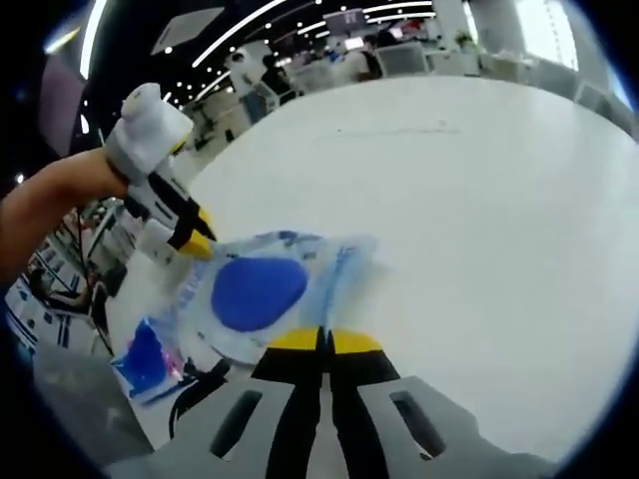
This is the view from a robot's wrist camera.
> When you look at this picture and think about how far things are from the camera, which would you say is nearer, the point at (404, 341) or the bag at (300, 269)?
The point at (404, 341).
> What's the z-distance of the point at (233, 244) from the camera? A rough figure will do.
Around 23 centimetres.
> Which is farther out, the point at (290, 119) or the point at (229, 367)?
The point at (290, 119).
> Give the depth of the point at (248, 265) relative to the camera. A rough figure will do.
Around 19 centimetres.
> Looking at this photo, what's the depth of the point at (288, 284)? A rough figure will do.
Around 16 centimetres.
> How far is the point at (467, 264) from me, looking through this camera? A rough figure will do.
Around 13 centimetres.
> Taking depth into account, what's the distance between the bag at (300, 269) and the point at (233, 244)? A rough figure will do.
Around 10 centimetres.
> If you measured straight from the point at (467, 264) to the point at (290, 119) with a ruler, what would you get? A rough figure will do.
Around 67 centimetres.
